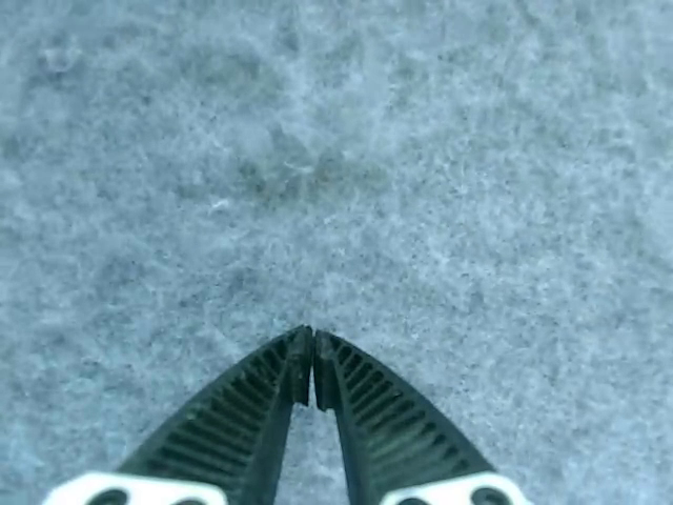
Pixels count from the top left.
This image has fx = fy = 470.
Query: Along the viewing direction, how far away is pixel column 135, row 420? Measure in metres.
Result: ~0.132 m
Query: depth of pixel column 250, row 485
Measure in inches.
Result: ~3.1 in
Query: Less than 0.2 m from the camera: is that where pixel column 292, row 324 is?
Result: yes
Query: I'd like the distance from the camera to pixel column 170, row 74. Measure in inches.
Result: ~5.8 in
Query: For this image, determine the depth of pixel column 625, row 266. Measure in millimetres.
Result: ~141 mm
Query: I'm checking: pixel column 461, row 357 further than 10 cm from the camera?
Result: yes
